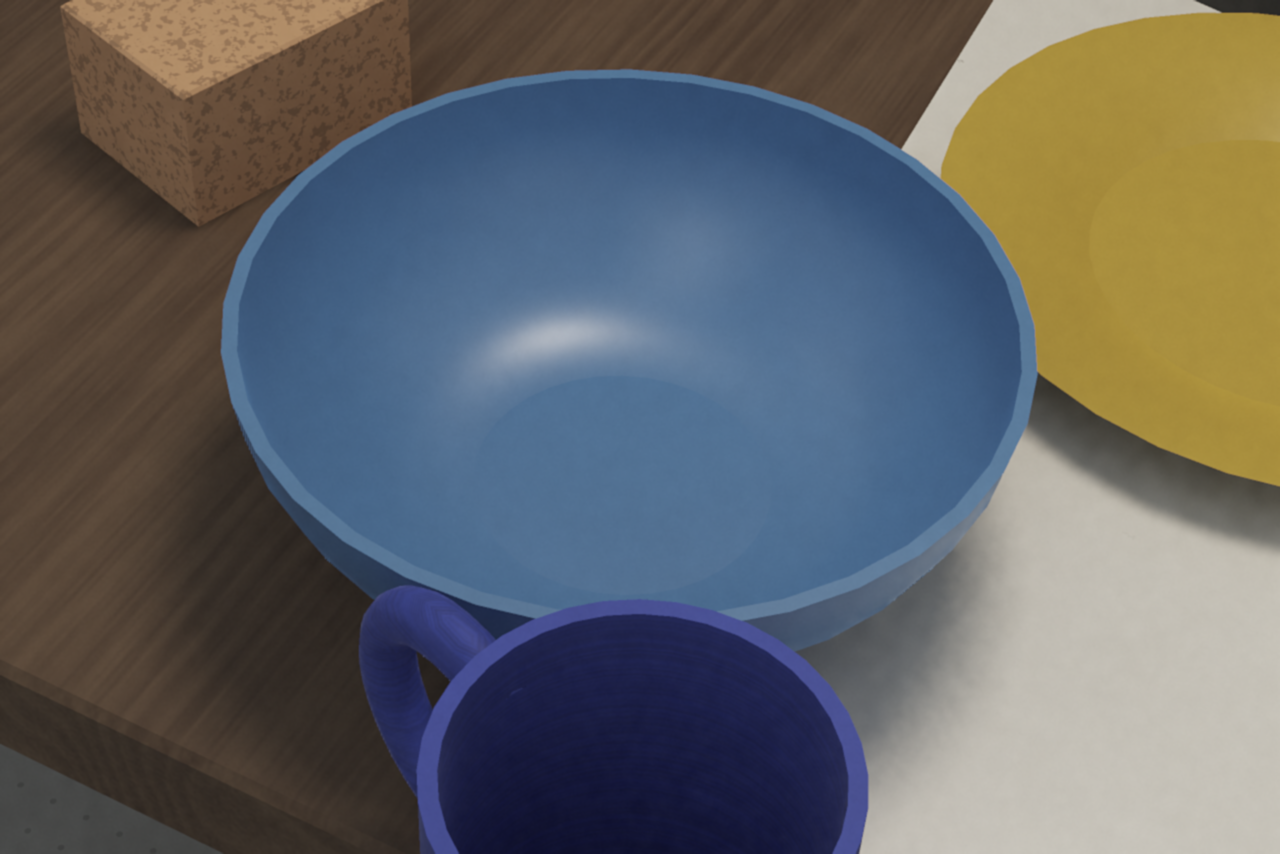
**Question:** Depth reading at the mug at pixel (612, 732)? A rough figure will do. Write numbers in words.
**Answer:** three hundred seventy-eight millimetres

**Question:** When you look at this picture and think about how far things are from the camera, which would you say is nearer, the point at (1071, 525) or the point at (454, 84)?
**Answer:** the point at (1071, 525)

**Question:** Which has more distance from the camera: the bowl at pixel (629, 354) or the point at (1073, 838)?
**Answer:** the bowl at pixel (629, 354)

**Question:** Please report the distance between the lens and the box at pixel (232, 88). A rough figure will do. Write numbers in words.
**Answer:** five hundred seventeen millimetres

